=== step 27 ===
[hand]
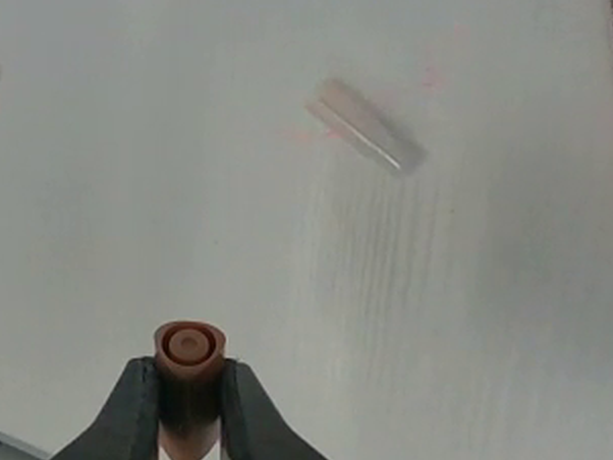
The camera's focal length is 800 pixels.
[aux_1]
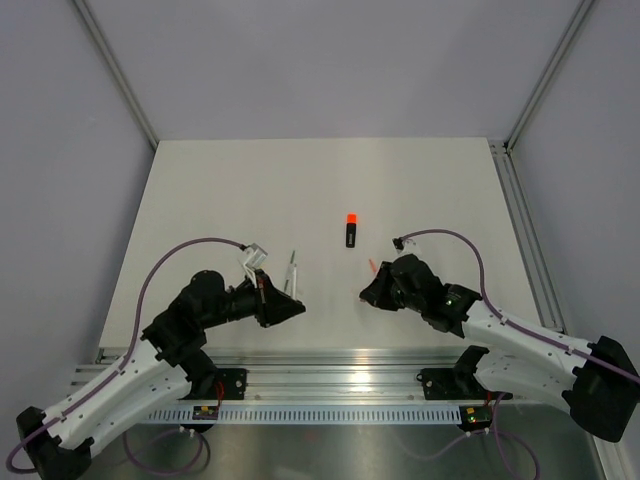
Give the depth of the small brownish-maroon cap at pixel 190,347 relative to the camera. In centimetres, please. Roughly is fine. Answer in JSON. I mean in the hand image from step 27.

{"answer_cm": 13}

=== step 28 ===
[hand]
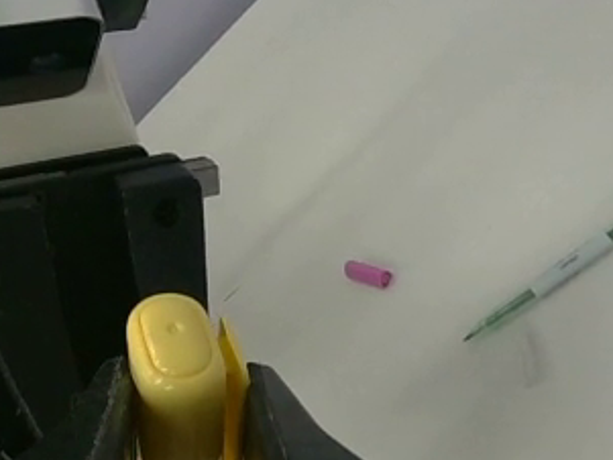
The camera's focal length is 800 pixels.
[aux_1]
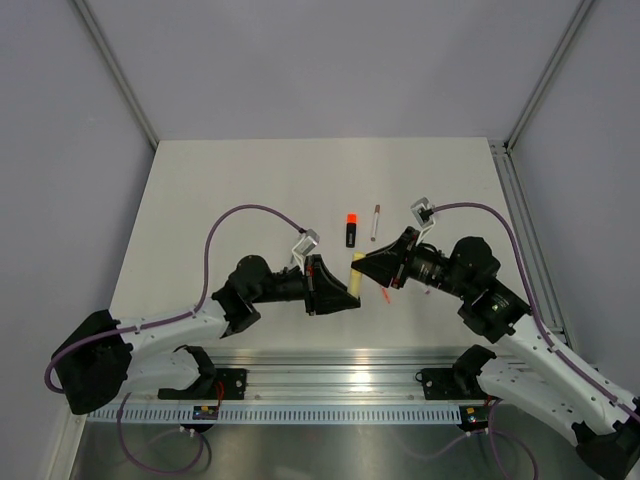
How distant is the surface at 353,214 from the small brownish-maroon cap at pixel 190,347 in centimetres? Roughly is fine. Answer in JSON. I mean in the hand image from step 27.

{"answer_cm": 10}

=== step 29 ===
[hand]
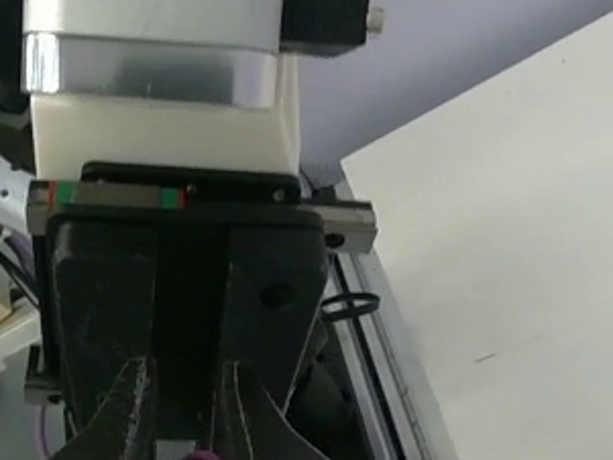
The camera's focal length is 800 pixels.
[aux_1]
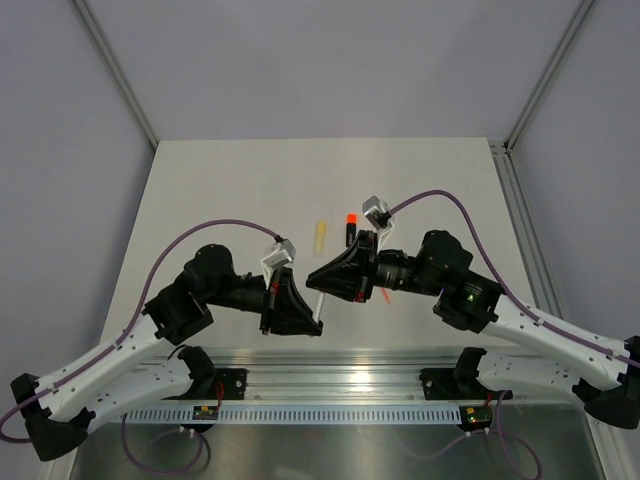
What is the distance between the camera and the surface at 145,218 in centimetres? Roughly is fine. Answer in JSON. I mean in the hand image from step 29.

{"answer_cm": 16}

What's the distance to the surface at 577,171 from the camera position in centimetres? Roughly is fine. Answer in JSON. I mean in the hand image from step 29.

{"answer_cm": 64}

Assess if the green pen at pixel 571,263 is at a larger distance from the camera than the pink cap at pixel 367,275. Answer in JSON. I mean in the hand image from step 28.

{"answer": false}

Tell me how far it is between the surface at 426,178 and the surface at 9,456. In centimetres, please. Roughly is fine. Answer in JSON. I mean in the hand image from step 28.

{"answer_cm": 39}

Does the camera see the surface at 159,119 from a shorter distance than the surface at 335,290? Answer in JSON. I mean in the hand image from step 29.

{"answer": true}

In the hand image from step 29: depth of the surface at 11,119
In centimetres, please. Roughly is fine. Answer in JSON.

{"answer_cm": 28}

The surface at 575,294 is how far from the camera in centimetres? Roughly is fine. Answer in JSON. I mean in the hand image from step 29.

{"answer_cm": 56}

